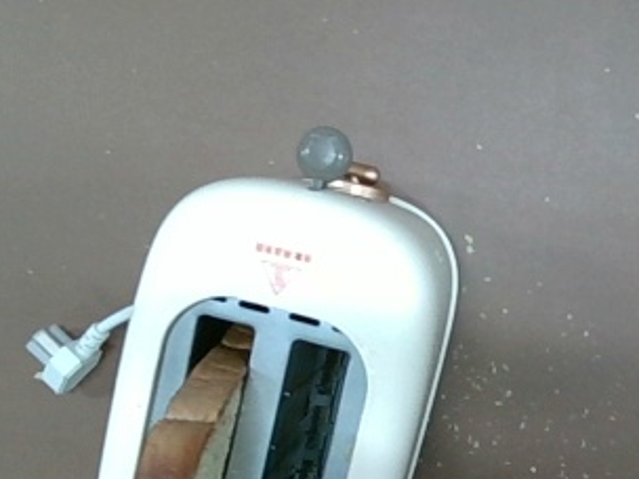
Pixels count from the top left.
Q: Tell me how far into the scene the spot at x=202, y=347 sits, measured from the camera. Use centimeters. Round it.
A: Around 37 centimeters.
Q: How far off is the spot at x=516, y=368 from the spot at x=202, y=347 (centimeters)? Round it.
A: About 21 centimeters, straight-line.
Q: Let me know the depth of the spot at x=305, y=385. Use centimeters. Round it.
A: 37 centimeters from the camera.
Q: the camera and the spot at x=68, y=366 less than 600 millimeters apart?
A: yes
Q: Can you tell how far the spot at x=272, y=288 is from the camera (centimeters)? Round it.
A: About 34 centimeters.
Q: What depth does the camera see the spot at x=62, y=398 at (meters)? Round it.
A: 0.54 meters from the camera.
